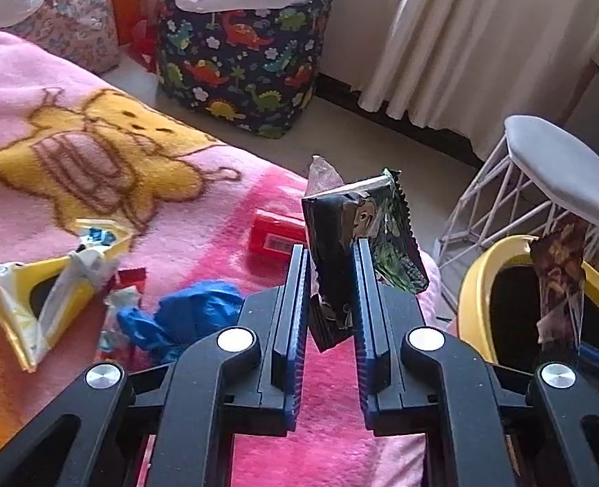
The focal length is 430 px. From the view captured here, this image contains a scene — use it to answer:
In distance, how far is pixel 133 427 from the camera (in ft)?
0.237

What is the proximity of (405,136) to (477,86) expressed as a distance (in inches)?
13.30

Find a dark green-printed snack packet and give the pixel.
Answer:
(364, 231)

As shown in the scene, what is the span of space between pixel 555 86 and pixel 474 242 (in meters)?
0.581

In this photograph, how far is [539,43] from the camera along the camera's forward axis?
103.7 cm

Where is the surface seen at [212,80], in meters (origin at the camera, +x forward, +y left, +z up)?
(1.139, 0.257, 0.459)

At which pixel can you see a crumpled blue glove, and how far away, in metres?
[187, 314], 0.234 metres

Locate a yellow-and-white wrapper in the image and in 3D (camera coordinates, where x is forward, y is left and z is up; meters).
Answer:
(49,300), at (0.220, 0.146, -0.040)

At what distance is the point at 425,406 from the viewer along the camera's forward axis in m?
0.072

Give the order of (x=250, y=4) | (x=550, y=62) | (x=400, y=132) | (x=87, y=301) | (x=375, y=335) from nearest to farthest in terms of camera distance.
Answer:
1. (x=375, y=335)
2. (x=87, y=301)
3. (x=250, y=4)
4. (x=550, y=62)
5. (x=400, y=132)

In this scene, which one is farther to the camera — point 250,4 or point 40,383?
point 250,4

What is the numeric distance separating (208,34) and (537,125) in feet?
2.888

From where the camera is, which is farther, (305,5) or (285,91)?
(285,91)

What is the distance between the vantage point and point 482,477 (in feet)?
0.167

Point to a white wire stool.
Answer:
(561, 168)

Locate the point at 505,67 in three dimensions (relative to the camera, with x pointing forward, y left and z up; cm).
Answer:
(117.1, -66.6, 54.4)

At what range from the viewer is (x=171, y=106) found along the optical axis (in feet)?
4.135

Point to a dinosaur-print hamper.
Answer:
(250, 64)

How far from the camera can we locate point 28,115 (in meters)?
0.327

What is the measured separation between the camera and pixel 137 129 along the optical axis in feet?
1.188

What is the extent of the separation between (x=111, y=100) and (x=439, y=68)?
1.107 metres

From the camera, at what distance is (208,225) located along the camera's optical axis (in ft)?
1.094

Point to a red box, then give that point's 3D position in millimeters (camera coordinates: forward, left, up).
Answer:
[277,235], at (313, 16, 5)
